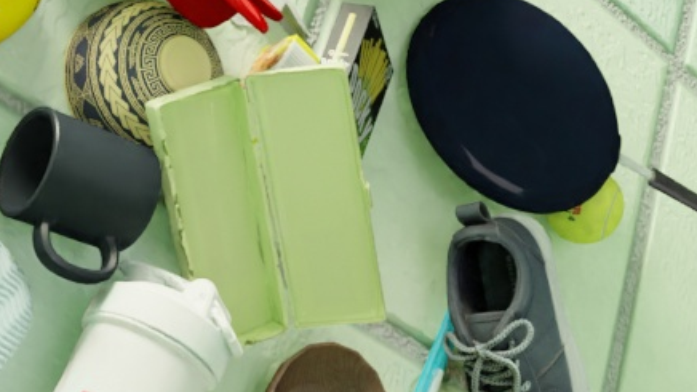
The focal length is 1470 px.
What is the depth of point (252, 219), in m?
0.94
